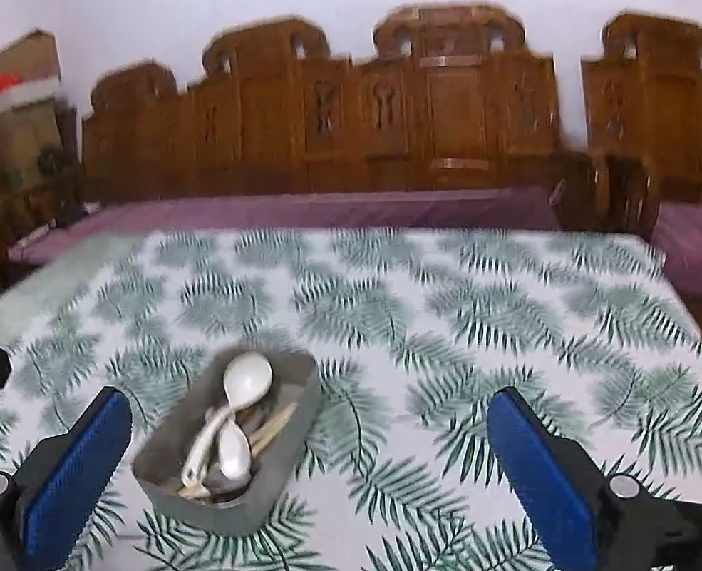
Input: Is point (531, 401) more distant from the camera than 2 ft?
a: Yes
b: No
Output: b
Input: Estimate depth: point (393, 177).
a: 5 ft
b: 8 ft
c: 3 ft
d: 2 ft
Output: a
Input: Report the point-to-point distance between point (676, 257) and point (52, 193).
a: 20 ft
b: 8 ft
c: 12 ft
d: 5 ft
Output: b
